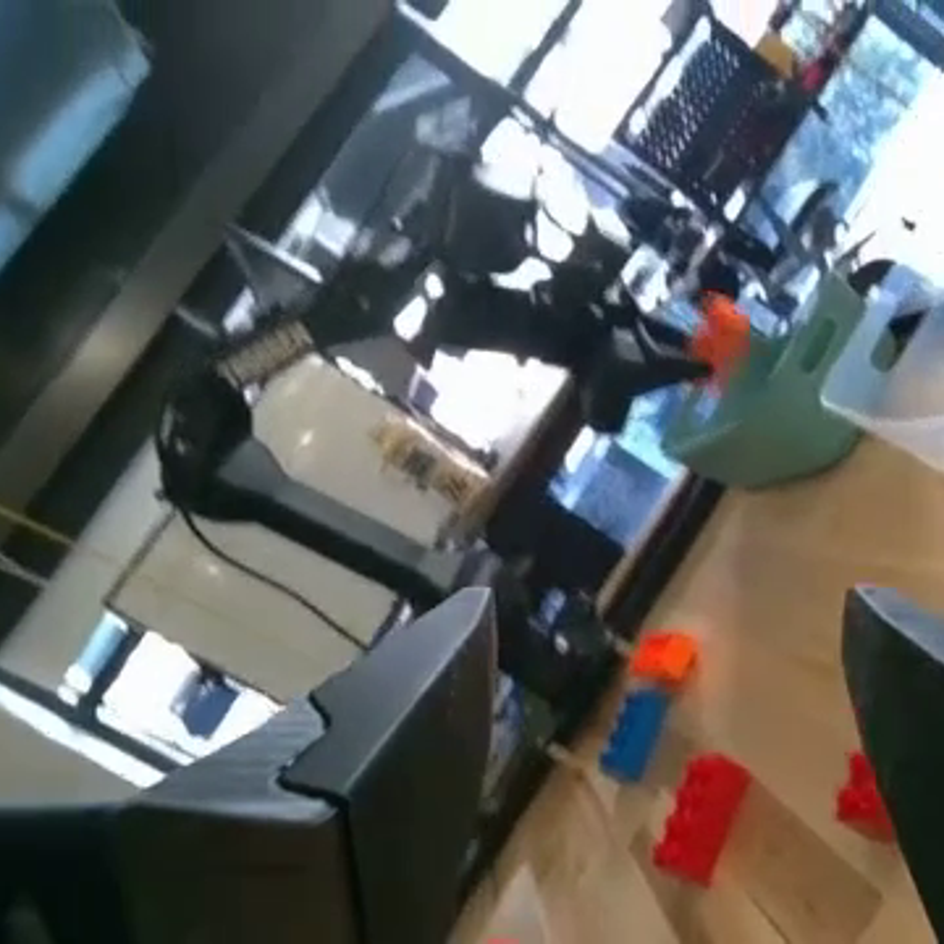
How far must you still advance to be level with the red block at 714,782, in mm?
270 mm.
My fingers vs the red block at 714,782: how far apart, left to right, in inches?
Something like 2.0 in to the right.
